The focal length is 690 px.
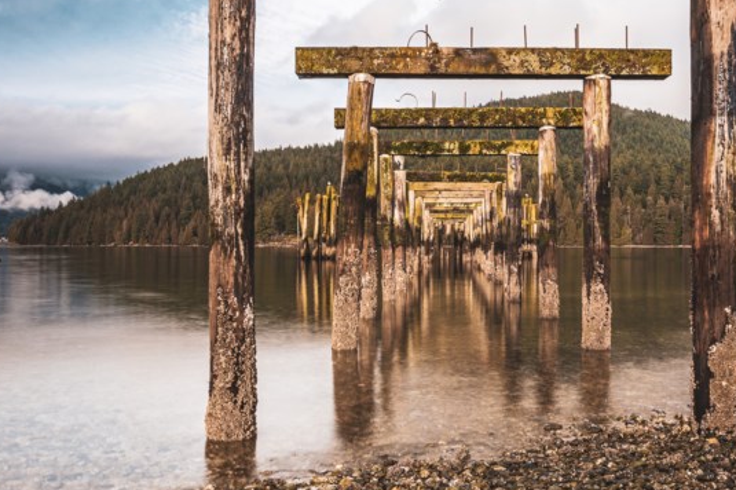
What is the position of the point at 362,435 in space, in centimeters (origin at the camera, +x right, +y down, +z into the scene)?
(-4, 209, 765)

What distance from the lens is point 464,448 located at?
22.3 feet

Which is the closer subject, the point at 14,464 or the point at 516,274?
the point at 14,464

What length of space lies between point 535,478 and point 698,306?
2.18 metres

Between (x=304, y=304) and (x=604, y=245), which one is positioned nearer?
(x=604, y=245)

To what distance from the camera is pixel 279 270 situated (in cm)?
4732

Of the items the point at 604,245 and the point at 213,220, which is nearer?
the point at 213,220

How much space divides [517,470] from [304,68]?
290 inches

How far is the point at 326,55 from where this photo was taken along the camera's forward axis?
36.1ft

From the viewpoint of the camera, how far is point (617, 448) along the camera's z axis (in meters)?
6.22

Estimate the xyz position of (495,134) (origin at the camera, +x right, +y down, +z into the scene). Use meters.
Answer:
(14.38, -12.37, 75.33)

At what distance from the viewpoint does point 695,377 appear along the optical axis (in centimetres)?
627

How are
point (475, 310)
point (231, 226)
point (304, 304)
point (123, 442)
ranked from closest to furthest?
1. point (231, 226)
2. point (123, 442)
3. point (475, 310)
4. point (304, 304)

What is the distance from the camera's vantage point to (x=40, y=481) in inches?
268

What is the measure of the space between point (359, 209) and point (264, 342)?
17.6ft

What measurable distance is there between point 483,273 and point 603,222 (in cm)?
2745

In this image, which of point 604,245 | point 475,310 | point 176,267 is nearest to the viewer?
point 604,245

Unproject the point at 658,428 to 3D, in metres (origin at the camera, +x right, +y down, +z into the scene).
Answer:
(3.04, 1.92, 6.94)

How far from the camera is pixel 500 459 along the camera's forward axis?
20.6ft

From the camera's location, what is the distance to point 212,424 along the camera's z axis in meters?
6.97

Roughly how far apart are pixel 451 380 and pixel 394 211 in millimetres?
11622

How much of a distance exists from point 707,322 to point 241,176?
14.6 feet

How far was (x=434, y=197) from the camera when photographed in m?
36.3
